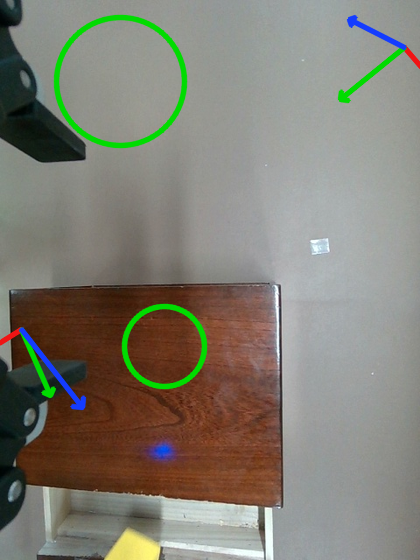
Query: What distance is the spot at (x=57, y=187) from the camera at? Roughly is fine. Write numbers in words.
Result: six hundred forty-two millimetres
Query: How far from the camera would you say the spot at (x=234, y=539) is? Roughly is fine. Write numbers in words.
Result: four hundred sixty-four millimetres
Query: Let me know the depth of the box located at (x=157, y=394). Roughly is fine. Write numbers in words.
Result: four hundred three millimetres
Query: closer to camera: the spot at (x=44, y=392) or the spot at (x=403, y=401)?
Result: the spot at (x=44, y=392)
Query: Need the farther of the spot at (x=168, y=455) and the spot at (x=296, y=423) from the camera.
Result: the spot at (x=296, y=423)
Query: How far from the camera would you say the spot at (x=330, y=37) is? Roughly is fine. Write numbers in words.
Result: five hundred fifty-five millimetres
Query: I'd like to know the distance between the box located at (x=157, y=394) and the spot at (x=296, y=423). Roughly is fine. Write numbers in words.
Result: two hundred ninety-nine millimetres
